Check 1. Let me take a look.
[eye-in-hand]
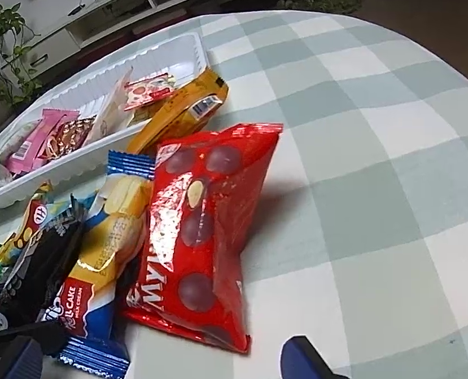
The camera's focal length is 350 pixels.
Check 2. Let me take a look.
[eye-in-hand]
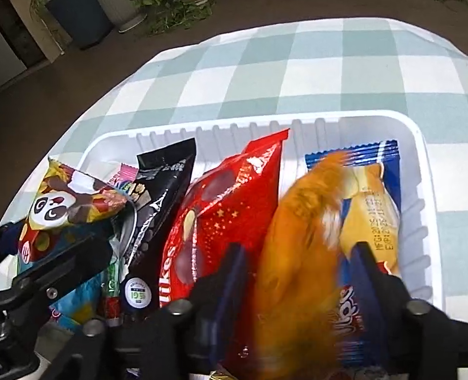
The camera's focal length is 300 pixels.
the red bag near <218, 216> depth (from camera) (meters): 0.13
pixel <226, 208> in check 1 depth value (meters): 0.17
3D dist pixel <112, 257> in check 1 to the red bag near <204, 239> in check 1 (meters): 0.05
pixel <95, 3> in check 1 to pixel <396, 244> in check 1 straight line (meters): 1.97
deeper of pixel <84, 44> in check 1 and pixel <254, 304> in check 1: pixel <84, 44> in check 1
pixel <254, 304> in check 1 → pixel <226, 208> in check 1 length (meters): 0.05
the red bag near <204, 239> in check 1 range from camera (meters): 0.15
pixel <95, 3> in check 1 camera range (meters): 1.61
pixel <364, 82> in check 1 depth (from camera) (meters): 0.26
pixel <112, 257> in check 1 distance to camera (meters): 0.16
